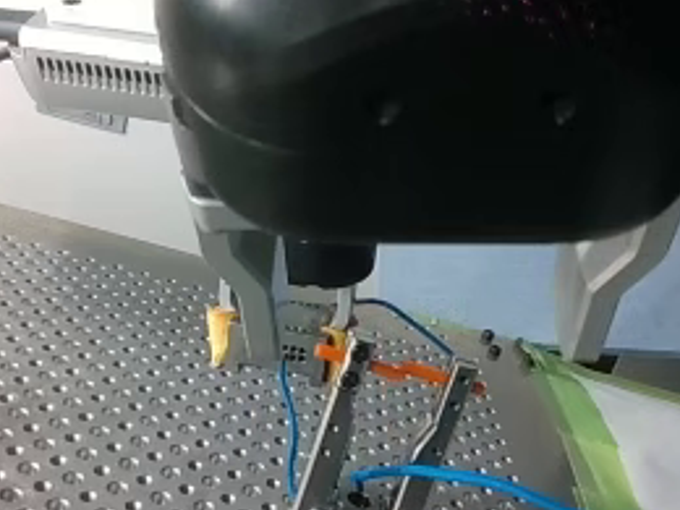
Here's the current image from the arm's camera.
(1) Quick one: depth of the green tape seen at [587, 461] in cm? Roughly is fine.
Solution: 51 centimetres.
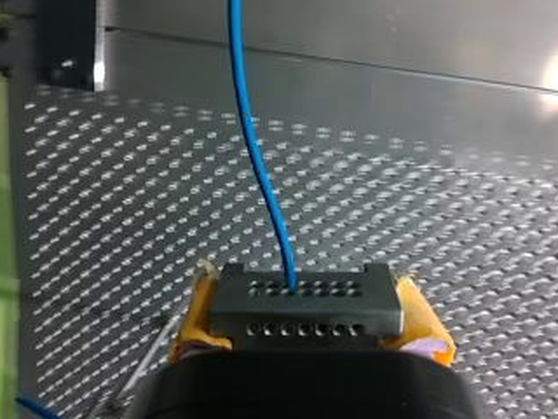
(2) Quick one: depth of point [7, 21] in cm? Roughly is fine.
Solution: 44 centimetres.
